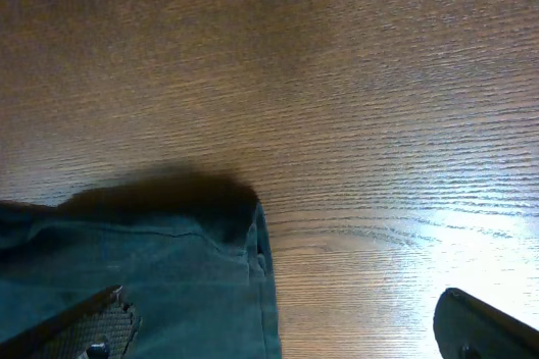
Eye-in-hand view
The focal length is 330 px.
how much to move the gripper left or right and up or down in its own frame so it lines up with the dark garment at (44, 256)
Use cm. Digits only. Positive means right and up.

[-16.3, -6.8]

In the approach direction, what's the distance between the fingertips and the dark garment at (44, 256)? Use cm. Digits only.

10.9

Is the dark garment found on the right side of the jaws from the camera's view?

No

